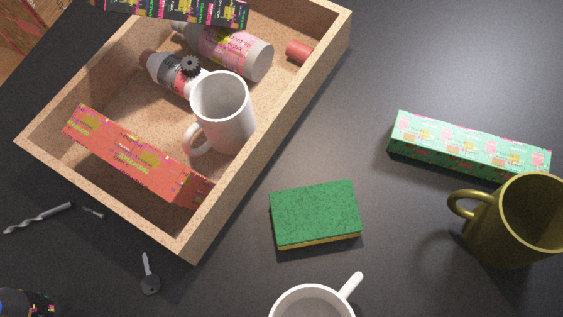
depth check: the box near [138, 158] vs the bottle near [168, 72], which is farther
Answer: The bottle, it's more distant.
Work out whether the cylinder near [298, 51] or the key near [149, 279] is the more distant one.
Answer: The cylinder, by depth.
What depth does the camera see point [446, 107] at? A rough figure will do.
Answer: 58 cm, roughly.
Straight-line distance, the key near [149, 279] to point [446, 107]? A rough figure will do.
Answer: Close to 45 cm.
For this photo, is point [105, 2] or point [292, 44] closer to the camera?
Answer: Point [105, 2].
Can you tell how far point [169, 204] is from the camera? A rough figure will do.
Answer: Estimated at 55 cm.
From the camera's viewpoint, is point [44, 285] closer in than point [19, 66]? Yes or no?
Answer: yes
